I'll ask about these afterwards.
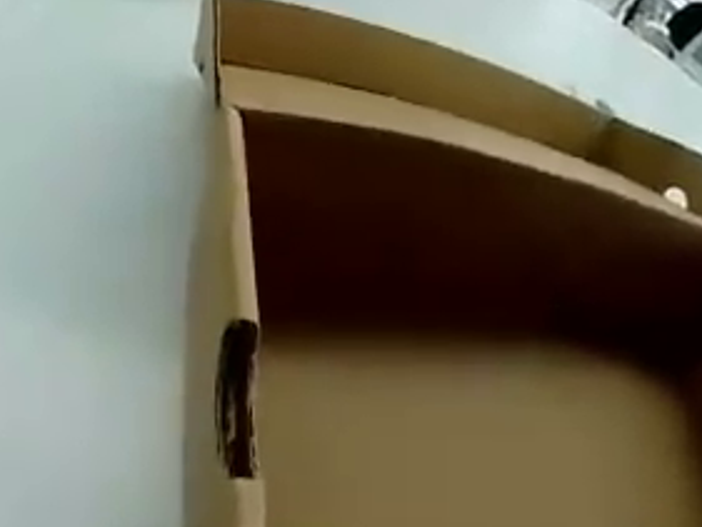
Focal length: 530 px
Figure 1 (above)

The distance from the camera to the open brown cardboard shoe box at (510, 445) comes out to 193 millimetres.
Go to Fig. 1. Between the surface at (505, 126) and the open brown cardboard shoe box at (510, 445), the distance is 209 millimetres.
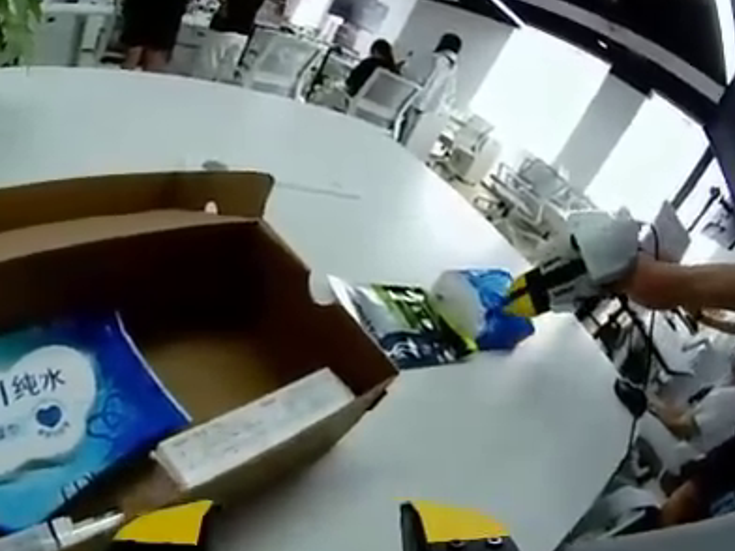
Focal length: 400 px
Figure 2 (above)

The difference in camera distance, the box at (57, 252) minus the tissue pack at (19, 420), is 37 millimetres.
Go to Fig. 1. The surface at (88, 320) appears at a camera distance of 170 millimetres.
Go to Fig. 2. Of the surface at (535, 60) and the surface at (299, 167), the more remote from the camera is the surface at (535, 60).
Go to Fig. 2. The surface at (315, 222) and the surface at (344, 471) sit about 341 millimetres from each other.
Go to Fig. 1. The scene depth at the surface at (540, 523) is 178 millimetres.
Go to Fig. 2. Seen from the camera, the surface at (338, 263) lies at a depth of 465 millimetres.
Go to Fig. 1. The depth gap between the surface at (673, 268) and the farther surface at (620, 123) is 111 millimetres.
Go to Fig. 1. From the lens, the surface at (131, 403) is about 159 millimetres away.
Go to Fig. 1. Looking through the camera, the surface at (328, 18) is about 255 millimetres away.
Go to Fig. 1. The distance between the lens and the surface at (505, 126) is 326 millimetres.
